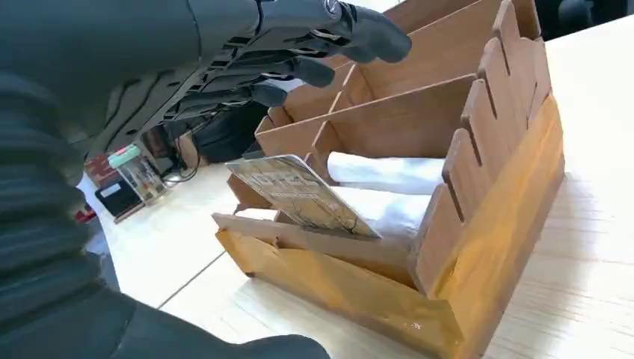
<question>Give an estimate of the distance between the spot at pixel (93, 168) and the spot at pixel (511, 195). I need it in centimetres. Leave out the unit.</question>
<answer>139.3</answer>
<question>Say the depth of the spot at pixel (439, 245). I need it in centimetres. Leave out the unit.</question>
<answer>11.6</answer>
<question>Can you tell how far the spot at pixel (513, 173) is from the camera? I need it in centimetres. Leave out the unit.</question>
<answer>15.2</answer>
